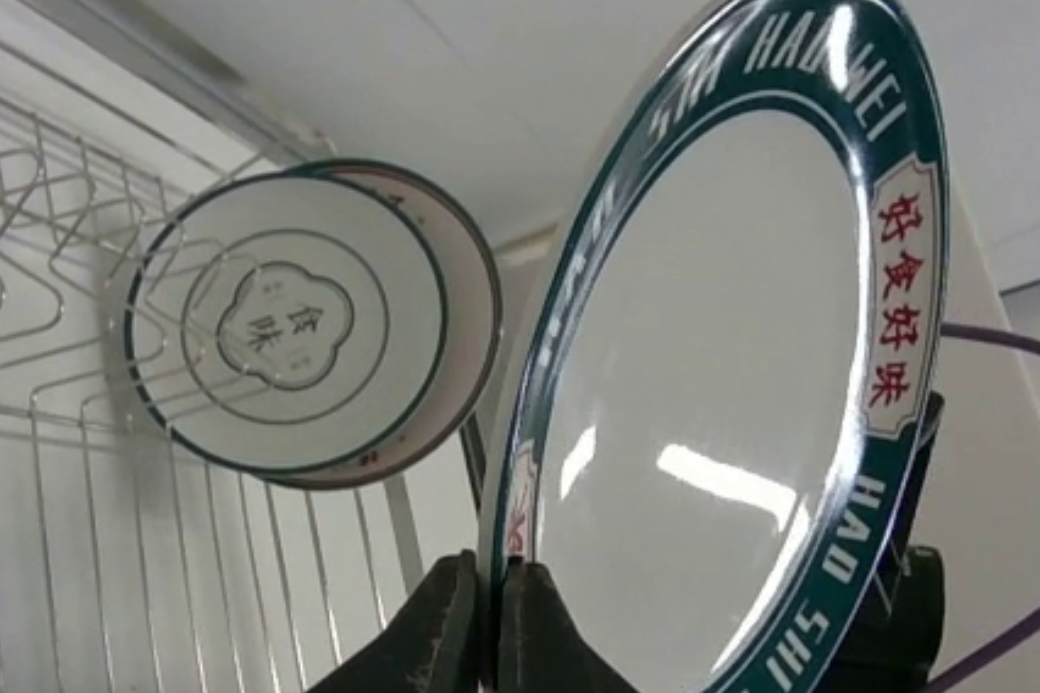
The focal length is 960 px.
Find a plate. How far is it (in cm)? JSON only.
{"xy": [289, 301], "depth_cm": 54.9}
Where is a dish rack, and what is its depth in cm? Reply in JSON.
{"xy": [1, 562], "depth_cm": 42.9}
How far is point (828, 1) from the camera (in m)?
0.184
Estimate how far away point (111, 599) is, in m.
0.482
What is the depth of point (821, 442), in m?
0.265
